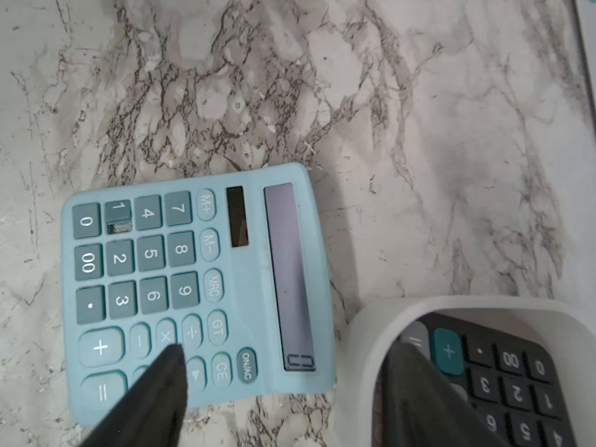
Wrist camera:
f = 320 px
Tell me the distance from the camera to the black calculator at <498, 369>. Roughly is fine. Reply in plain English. It's roughly 0.18 m from the lens.
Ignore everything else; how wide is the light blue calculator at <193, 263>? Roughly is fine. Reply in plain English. That'd be about 0.14 m.
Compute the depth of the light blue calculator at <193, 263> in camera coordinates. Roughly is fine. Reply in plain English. Depth: 0.18 m.
